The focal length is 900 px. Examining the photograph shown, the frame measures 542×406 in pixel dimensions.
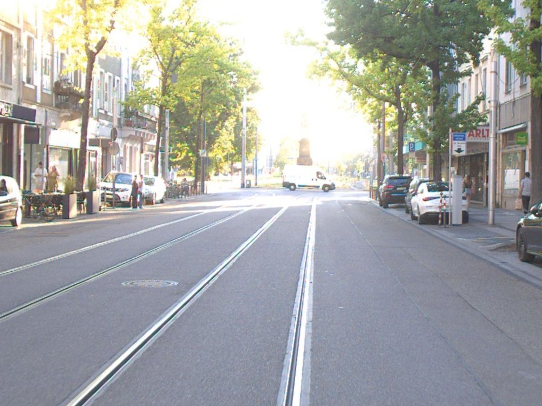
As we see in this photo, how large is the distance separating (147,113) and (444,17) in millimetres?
32540

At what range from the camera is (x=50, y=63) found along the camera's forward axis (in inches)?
1860

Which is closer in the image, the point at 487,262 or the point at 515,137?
the point at 487,262

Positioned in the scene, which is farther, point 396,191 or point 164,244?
point 396,191

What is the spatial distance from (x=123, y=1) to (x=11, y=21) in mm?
5363

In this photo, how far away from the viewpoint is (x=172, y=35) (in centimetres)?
5126

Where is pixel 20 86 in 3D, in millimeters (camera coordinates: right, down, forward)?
(-11496, -5132, 42186)

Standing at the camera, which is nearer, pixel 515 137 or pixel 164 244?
pixel 164 244

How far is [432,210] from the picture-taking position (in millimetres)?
32001

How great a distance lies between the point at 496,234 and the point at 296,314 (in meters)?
16.5

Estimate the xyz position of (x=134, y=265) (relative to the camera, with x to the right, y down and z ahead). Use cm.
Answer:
(-227, 99, 1523)

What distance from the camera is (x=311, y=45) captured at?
54034 mm

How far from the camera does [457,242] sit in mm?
22782

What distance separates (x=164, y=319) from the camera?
982 cm

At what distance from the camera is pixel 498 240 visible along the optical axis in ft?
76.0

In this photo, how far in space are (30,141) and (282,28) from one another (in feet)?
59.1

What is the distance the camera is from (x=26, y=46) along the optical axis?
43.1 meters

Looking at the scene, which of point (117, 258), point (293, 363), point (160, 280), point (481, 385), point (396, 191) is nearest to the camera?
point (481, 385)

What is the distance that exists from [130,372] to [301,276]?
6.90m

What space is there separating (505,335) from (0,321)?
5.12m

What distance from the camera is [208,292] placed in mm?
11866

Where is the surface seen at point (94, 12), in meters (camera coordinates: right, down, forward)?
(-8.03, -8.29, 41.32)

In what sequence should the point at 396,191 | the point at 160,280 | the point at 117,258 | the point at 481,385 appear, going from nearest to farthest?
the point at 481,385, the point at 160,280, the point at 117,258, the point at 396,191
